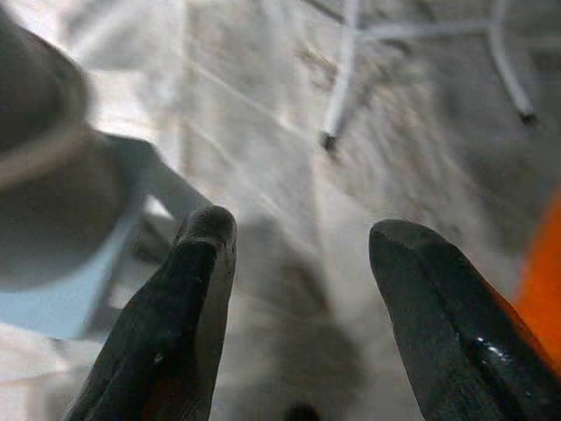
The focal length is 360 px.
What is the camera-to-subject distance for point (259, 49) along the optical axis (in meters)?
0.90

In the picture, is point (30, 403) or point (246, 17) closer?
point (30, 403)

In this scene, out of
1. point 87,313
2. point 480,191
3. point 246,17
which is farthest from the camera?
point 246,17

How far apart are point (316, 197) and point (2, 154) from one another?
1.919 ft

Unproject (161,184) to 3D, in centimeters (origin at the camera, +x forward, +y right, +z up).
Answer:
(57.0, -19.4, 4.4)

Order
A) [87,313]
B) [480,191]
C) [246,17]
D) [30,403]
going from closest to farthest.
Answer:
1. [87,313]
2. [30,403]
3. [480,191]
4. [246,17]

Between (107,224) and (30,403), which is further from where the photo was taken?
(30,403)

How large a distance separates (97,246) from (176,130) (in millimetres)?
436

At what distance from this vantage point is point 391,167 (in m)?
0.81

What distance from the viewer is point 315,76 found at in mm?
876

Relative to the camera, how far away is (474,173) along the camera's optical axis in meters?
0.81

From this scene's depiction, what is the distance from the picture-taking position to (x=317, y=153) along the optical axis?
0.82 meters

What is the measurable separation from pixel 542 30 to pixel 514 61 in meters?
0.13

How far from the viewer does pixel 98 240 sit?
1.509 ft

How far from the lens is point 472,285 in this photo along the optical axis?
0.06 metres

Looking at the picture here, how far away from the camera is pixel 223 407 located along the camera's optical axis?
25.63 inches

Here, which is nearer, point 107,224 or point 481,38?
point 107,224

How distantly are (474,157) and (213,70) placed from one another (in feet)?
2.17

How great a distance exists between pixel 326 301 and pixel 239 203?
0.28 meters

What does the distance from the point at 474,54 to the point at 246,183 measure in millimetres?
665

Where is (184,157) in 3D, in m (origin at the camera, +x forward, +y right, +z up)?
(0.809, -0.223, 0.125)

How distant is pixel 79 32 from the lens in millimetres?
904

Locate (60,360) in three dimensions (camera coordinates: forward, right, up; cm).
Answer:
(66.2, -41.5, -27.6)
